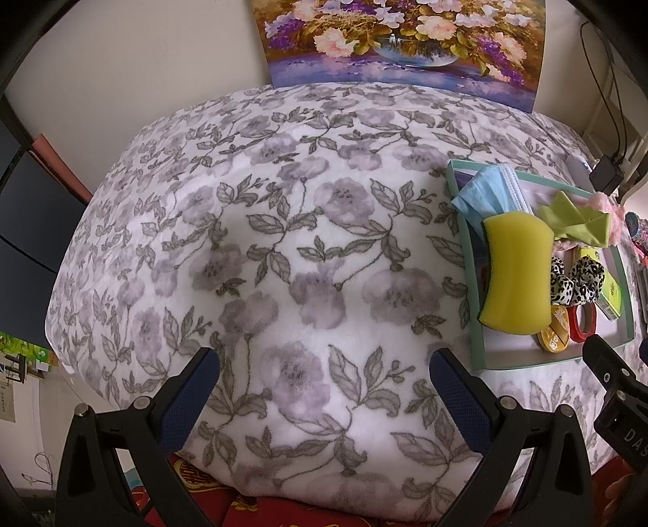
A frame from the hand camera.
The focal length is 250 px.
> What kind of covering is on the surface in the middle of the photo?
It is a white cloth printed with grey and pale purple flowers and leaves.
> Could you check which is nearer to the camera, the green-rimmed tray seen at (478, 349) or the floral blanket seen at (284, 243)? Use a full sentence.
Weighing the green-rimmed tray seen at (478, 349) against the floral blanket seen at (284, 243) for camera distance, the nearer is the green-rimmed tray.
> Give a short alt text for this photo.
Robot gripper over a flower-patterned cloth with a box of small items
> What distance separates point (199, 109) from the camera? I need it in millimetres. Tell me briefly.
The camera sees point (199, 109) at a depth of 474mm.
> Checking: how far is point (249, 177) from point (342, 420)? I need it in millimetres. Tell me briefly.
Going straight from point (249, 177) to point (342, 420) covers 317mm.
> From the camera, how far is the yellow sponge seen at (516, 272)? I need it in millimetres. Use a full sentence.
The yellow sponge seen at (516, 272) is at a depth of 142mm.
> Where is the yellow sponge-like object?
It is in the green-edged box on the right, next to a folded light blue item.
